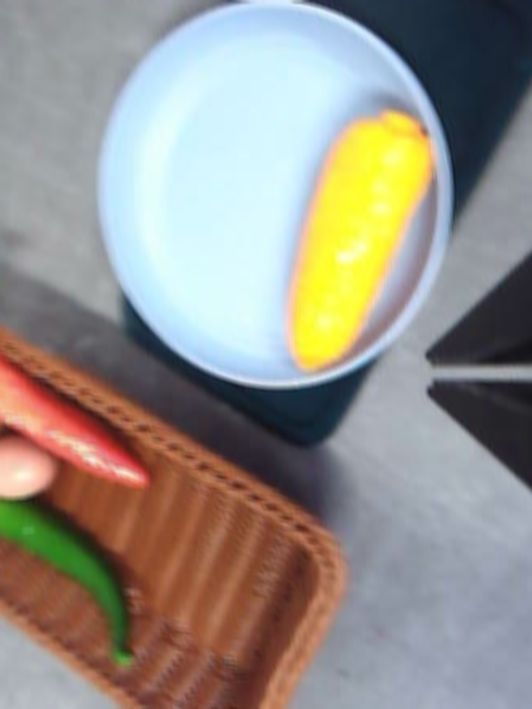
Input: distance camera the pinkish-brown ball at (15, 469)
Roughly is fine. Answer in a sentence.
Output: The camera is 50 cm from the pinkish-brown ball at (15, 469).
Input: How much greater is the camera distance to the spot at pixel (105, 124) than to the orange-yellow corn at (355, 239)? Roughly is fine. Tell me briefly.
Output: Roughly 11 cm.
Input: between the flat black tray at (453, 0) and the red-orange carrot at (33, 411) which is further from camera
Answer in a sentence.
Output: The red-orange carrot is further away.
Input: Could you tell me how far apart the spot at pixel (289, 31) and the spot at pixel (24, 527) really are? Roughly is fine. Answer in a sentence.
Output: It's about 37 cm.
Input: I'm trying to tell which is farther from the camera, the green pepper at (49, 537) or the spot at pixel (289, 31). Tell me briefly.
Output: Farther: the green pepper at (49, 537)
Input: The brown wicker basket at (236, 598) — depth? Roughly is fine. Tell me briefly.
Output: Somewhere near 48 cm.
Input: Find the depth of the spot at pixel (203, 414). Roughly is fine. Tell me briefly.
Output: 47 cm, roughly.
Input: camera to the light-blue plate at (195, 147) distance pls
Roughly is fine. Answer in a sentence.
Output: It's about 43 cm away.
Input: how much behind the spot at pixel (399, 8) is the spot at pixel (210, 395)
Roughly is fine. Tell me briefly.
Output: Looks like 10 cm.
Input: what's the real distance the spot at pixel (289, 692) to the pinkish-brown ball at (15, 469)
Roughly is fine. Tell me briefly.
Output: About 23 cm.
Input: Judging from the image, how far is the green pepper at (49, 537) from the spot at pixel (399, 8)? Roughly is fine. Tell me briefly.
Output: Roughly 40 cm in a straight line.
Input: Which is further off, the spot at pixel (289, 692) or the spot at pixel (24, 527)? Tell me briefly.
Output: the spot at pixel (24, 527)
